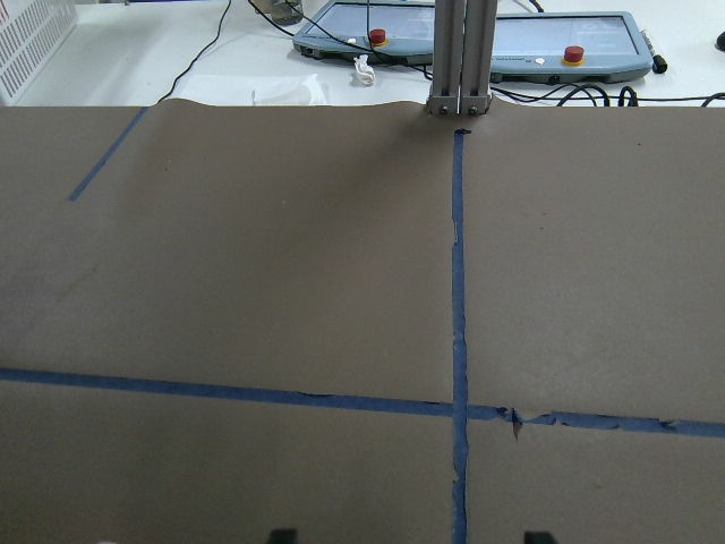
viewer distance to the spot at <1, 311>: 445mm
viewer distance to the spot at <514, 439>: 335mm
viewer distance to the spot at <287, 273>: 453mm
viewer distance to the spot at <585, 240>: 455mm
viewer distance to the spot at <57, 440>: 356mm
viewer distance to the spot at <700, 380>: 354mm
